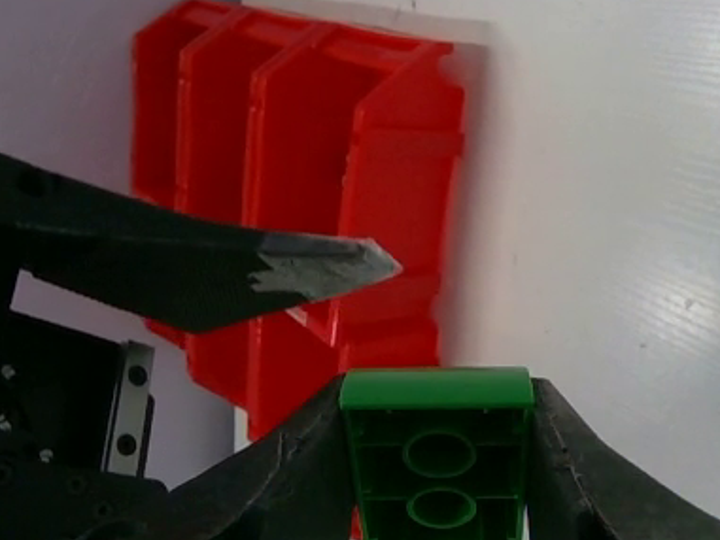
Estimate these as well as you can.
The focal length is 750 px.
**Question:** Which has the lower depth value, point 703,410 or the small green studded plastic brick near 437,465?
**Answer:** the small green studded plastic brick near 437,465

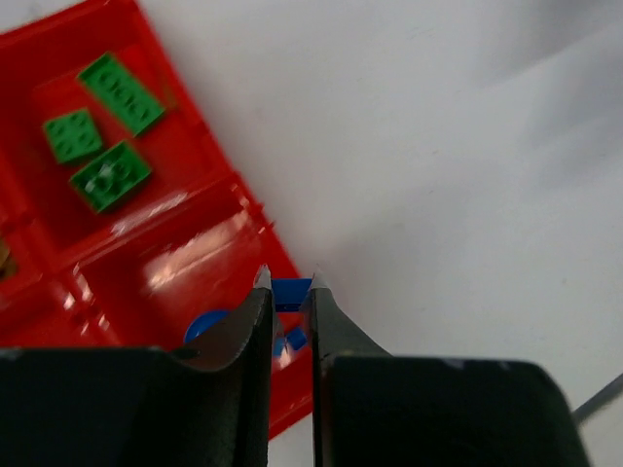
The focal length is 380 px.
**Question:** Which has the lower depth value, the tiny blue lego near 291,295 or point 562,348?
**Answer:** the tiny blue lego near 291,295

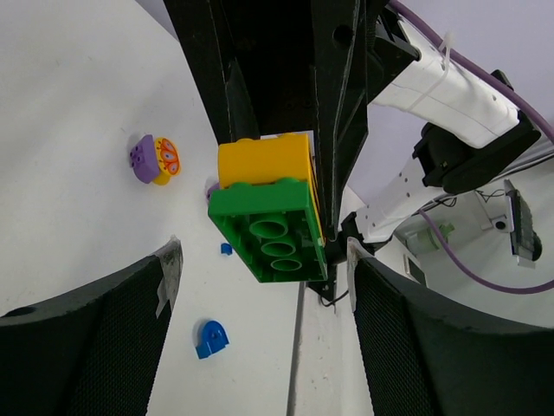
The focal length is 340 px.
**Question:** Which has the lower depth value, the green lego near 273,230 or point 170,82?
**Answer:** the green lego near 273,230

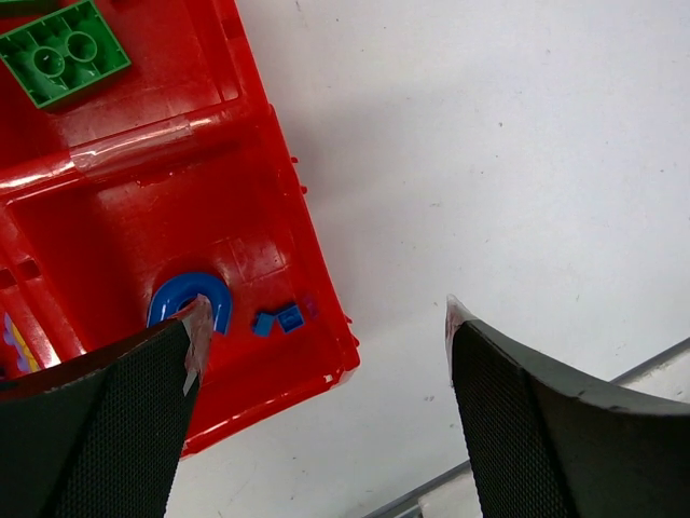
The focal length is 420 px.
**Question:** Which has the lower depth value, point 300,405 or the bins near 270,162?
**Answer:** the bins near 270,162

